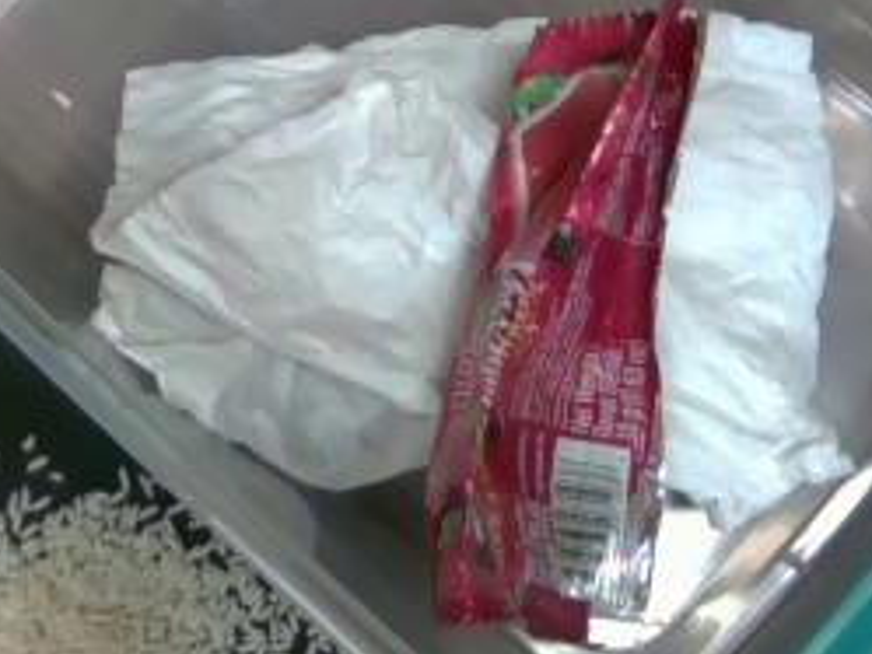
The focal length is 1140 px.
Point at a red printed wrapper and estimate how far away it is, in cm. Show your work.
Position in the image: (548, 431)
Edge pixels: (531, 629), (585, 23)
Apparent span = √((585 − 531)² + (629 − 23)²) = 608 px
True span ≈ 12.9 cm
Distance = focal length × true span ÷ apparent span = 1140 × 12.9 ÷ 608 = 24.2 cm
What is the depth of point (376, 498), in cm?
26.8
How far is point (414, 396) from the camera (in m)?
0.238
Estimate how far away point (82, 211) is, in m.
0.301
